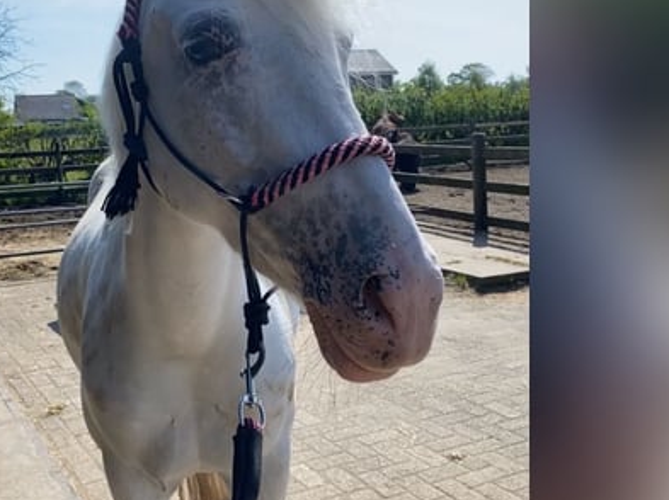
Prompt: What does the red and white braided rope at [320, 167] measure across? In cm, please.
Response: 2.1

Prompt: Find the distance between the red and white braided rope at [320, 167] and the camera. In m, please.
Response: 0.992

